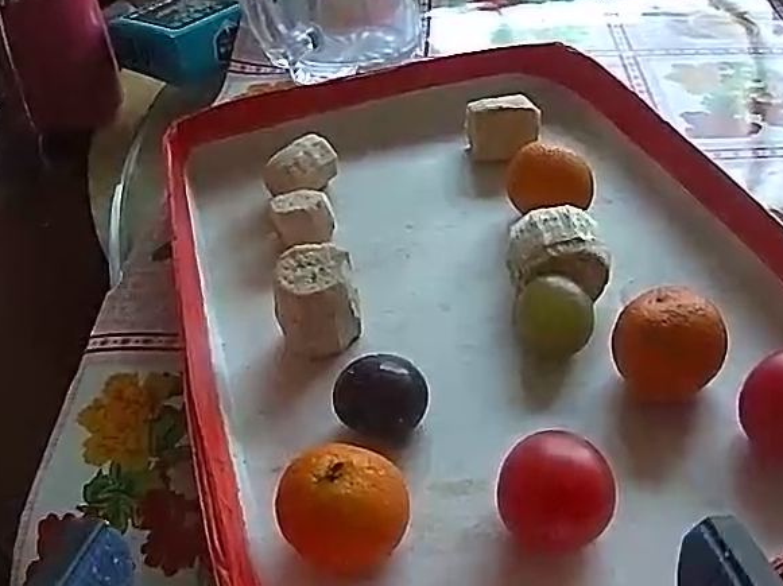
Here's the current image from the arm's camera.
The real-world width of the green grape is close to 0.027 meters.
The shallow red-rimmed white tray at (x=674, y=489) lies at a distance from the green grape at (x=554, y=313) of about 0.069 meters.
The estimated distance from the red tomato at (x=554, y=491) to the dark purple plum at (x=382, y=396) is 0.064 meters.
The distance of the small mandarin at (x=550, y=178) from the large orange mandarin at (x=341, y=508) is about 0.165 meters.
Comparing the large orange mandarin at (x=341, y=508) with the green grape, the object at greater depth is the green grape.
